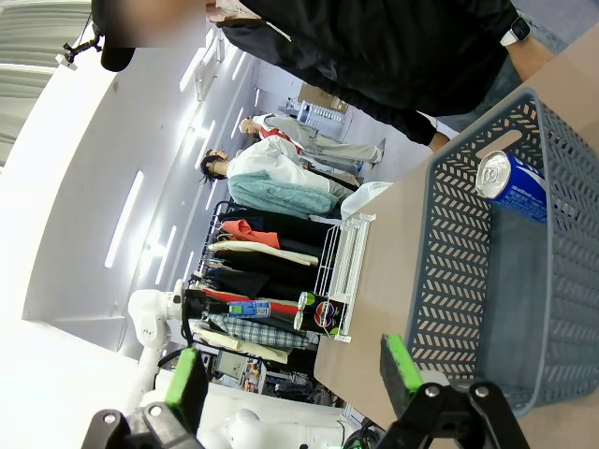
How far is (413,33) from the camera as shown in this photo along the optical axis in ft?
1.850

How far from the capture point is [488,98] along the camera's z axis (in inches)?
26.21

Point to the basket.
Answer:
(468, 281)

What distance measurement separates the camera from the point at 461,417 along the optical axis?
0.085 meters

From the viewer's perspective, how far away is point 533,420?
0.313m

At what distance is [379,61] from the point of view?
2.042ft

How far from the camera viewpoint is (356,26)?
0.569 m

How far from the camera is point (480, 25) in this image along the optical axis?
542 millimetres
